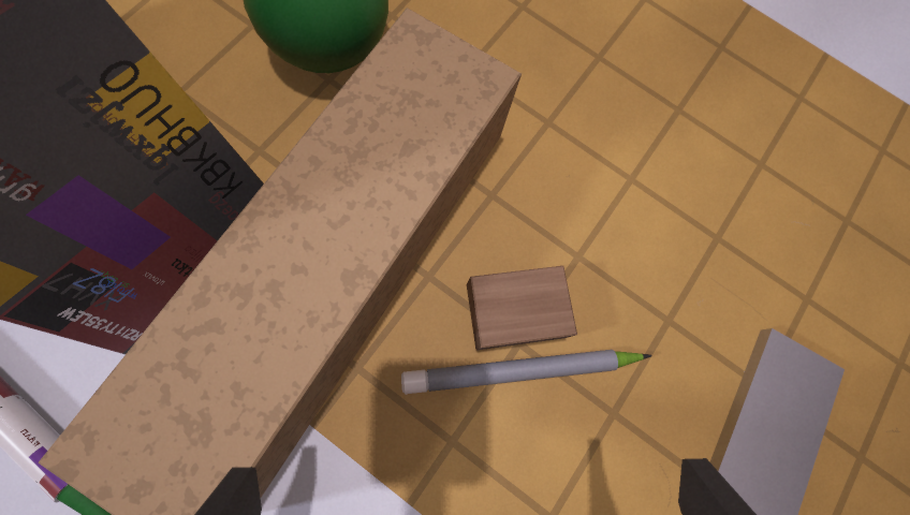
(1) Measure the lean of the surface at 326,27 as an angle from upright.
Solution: 27°
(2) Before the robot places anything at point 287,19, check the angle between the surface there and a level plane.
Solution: 63°
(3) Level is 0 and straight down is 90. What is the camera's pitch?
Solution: 75°
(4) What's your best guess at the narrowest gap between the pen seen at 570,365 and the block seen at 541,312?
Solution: 0.5 cm
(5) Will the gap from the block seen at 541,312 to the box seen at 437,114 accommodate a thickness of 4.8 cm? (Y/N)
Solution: N
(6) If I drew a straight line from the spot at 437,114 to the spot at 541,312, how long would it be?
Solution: 8.1 cm
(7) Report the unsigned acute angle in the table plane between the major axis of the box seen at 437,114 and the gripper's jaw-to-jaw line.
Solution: 57°
